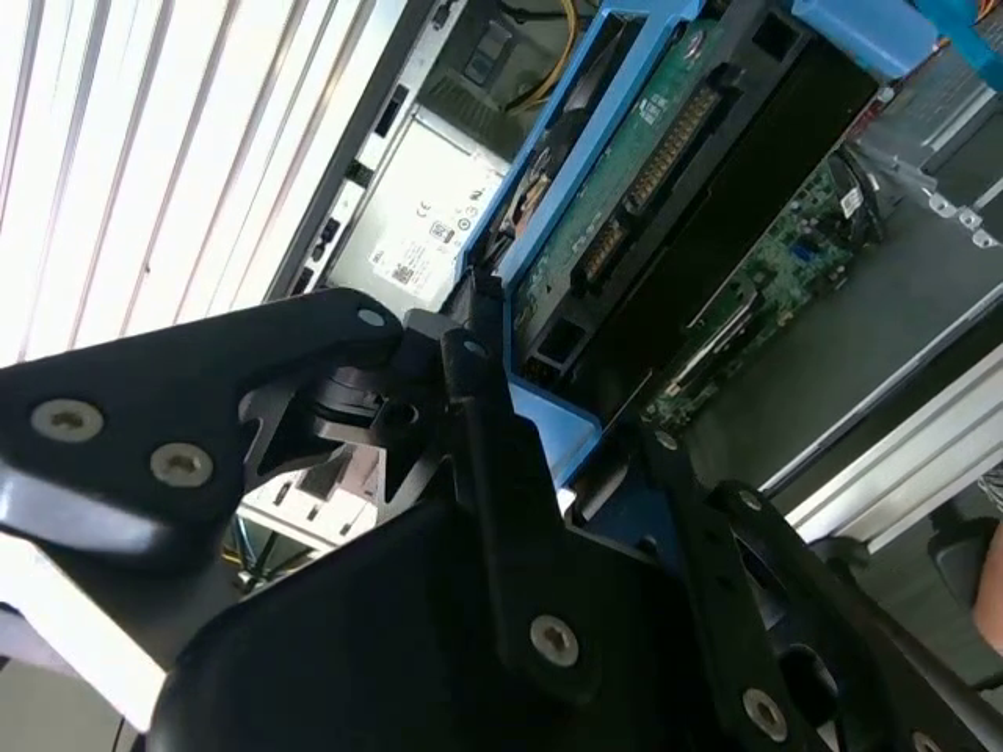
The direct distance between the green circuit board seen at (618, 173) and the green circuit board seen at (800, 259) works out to 41.6 centimetres.
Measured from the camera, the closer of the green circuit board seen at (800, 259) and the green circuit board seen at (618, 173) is the green circuit board seen at (618, 173).
